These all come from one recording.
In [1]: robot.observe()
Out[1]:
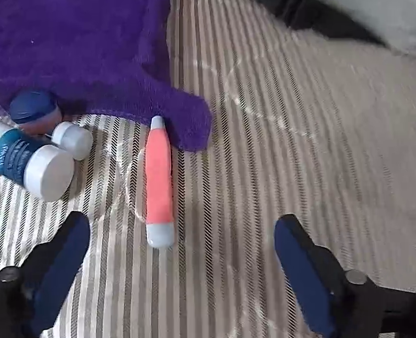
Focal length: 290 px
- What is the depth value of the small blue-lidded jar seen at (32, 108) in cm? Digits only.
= 17.1
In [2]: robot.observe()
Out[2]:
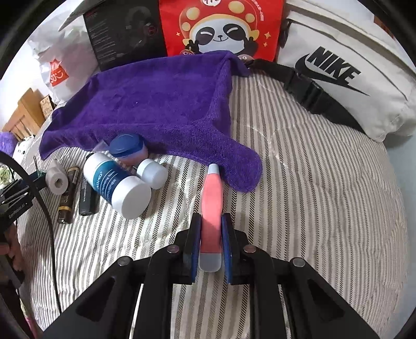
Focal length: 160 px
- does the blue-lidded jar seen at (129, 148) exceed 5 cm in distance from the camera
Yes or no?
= Yes.
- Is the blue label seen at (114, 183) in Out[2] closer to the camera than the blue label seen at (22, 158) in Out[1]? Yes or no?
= Yes.
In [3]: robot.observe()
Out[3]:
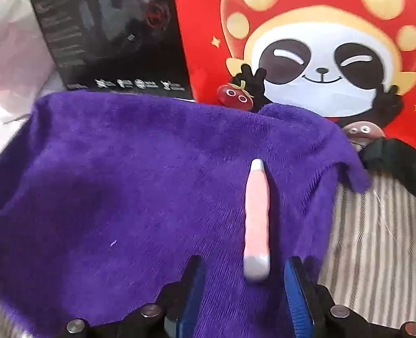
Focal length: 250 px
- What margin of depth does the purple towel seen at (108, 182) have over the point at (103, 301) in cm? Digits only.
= 6.2
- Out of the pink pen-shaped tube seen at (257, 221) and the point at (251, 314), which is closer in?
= point at (251, 314)
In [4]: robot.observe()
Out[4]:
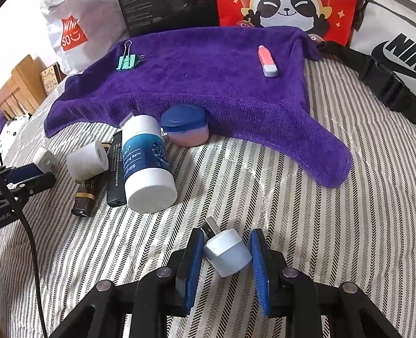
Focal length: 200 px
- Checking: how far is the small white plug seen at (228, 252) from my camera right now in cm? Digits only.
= 9.9
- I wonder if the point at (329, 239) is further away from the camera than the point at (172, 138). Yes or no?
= No.
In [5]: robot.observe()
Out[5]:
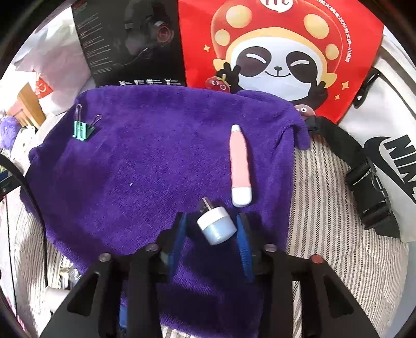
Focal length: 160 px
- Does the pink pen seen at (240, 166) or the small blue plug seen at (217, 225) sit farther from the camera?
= pink pen
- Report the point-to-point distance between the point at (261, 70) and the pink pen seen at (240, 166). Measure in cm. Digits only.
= 11.4
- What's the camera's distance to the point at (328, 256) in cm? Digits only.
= 11.1
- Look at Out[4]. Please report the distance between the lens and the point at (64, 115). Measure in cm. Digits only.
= 22.6
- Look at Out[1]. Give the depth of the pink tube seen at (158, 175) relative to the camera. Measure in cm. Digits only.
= 17.6
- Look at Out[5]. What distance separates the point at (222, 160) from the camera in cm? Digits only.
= 15.5
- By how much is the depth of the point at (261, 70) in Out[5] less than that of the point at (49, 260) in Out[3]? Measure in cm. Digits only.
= 2.8
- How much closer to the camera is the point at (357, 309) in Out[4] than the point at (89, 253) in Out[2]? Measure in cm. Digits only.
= 7.2
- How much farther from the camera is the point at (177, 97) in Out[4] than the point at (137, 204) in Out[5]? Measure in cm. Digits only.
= 2.3
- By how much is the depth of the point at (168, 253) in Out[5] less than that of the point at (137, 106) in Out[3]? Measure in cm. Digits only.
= 15.1
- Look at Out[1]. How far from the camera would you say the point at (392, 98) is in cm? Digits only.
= 23.7
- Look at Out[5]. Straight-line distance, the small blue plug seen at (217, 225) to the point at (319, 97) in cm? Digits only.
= 19.1
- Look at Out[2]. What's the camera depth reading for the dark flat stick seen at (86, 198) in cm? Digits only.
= 13.2
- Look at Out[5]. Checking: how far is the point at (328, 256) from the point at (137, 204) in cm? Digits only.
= 19.3
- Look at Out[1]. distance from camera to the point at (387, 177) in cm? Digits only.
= 20.0
